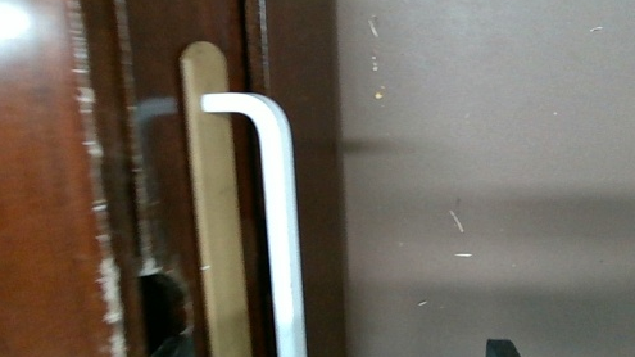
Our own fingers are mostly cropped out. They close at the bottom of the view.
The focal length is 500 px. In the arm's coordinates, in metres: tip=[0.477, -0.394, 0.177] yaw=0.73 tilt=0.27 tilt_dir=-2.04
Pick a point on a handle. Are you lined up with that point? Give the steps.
Handle: pixel (286, 261)
Where the gripper would land: (423, 205)
Gap right in the picture ~ -0.031 m
Gap up in the picture ~ 0.019 m (measured parallel to the ground, though from here the point appears below the landing spot)
Picture right, in the arm's axes = (cos(yaw), sin(yaw)) = (cos(0.73), sin(0.73)) = (0.745, 0.667)
Picture up, in the arm's axes = (-sin(yaw), cos(yaw)) = (-0.667, 0.745)
Move = gap right * picture right + gap up * picture up = -0.031 * (0.745, 0.667) + 0.019 * (-0.667, 0.745) = (-0.036, -0.007) m
Goal = tip + move = (0.477, -0.394) + (-0.036, -0.007) = (0.441, -0.401) m
Length of the move = sqrt((-0.036)**2 + (-0.007)**2) = 0.037 m
Lined up (within 0.02 m)? 0.037 >= 0.02, so no
